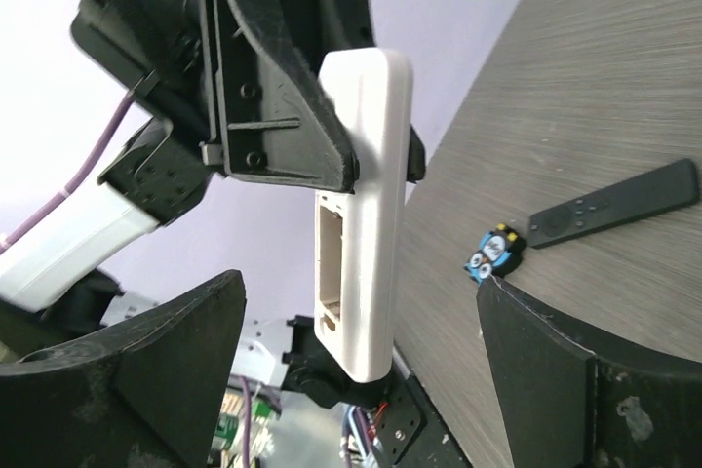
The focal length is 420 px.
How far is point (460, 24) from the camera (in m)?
0.74
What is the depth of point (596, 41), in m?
0.48
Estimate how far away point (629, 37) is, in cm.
43.8
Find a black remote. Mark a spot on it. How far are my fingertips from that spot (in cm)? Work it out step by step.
Where the fingertips would meet: pixel (360, 283), depth ≈ 14.9 cm
Black remote: pixel (663, 190), depth ≈ 32.3 cm
Forward = object depth - fingertip depth = 32.3 - 14.9 = 17.4 cm
Right of the fingertips ≈ 23.1 cm
Down from the fingertips ≈ -5.2 cm
Total distance = sqrt(forward^2 + right^2 + down^2) = sqrt(17.4^2 + 23.1^2 + (-5.2)^2) = 29.4 cm
